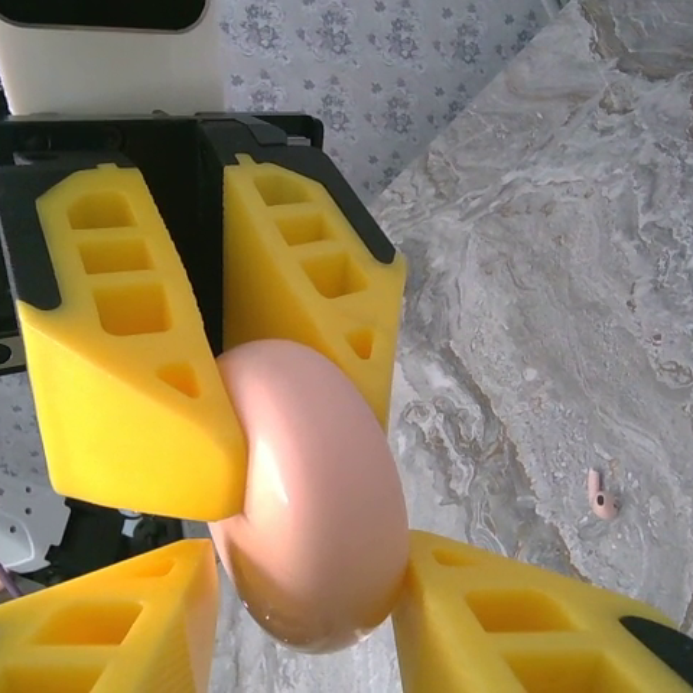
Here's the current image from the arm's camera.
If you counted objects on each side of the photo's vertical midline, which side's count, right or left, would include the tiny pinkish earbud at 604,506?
right

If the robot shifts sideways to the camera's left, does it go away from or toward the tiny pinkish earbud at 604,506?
away from

